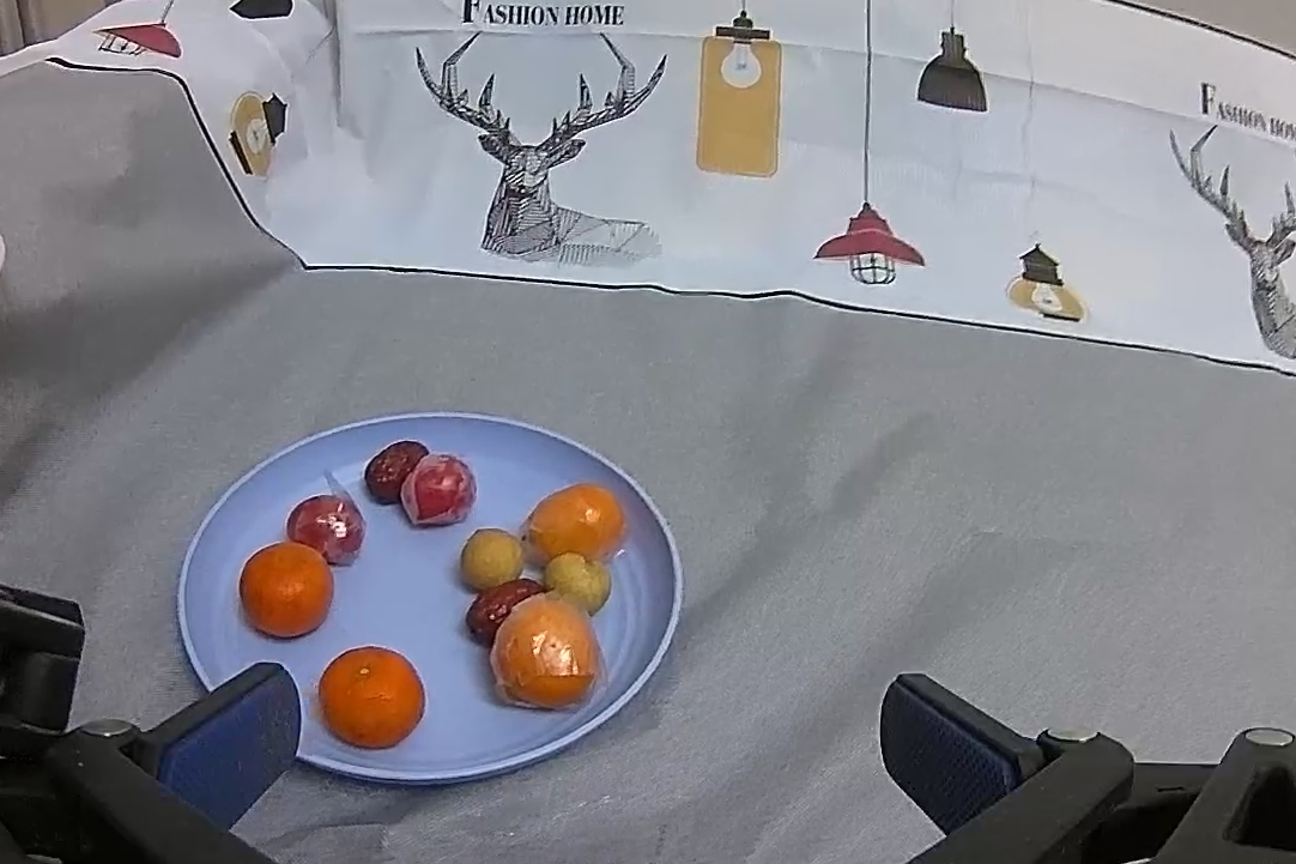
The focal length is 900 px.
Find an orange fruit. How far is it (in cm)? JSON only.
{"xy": [370, 693], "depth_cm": 29.7}
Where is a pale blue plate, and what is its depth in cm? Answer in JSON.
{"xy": [404, 596], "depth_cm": 36.9}
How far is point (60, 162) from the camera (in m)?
0.396
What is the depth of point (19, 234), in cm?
35.2
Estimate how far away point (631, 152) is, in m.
0.653
